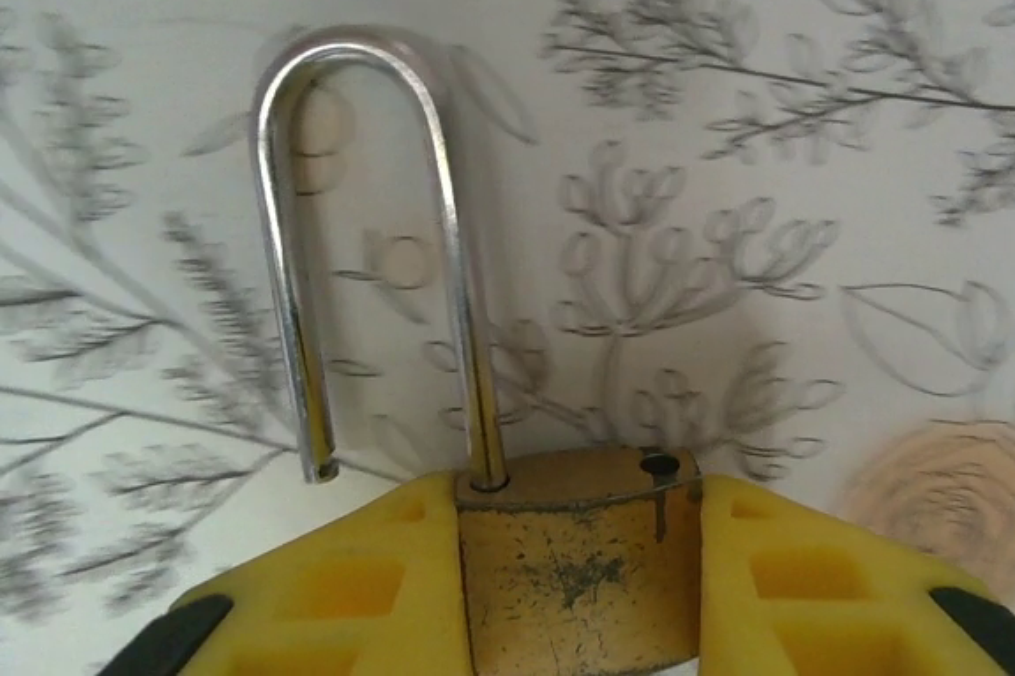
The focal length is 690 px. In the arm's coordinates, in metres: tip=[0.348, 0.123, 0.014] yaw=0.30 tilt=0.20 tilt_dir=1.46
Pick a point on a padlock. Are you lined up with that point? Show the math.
Padlock: at (569, 544)
Going straight down, the gripper lands at: (578, 514)
Offset right in the picture ≈ -0.003 m
Offset up in the picture ≈ 0.005 m (as if seen from straight overhead; perspective puts the point's pixel below the landing spot)
Picture right, in the arm's axes = (cos(yaw), sin(yaw)) = (cos(0.30), sin(0.30)) = (0.955, 0.296)
Picture up, in the arm's axes = (-sin(yaw), cos(yaw)) = (-0.296, 0.955)
Move = offset right × picture right + offset up × picture up = -0.003 × (0.955, 0.296) + 0.005 × (-0.296, 0.955) = (-0.004, 0.004) m
New position = tip + move = (0.348, 0.123) + (-0.004, 0.004) = (0.344, 0.127) m
Distance to move = √((-0.004)² + 0.004²) = 0.006 m
Lined up (within 0.02 m)? 0.006 < 0.02, so yes
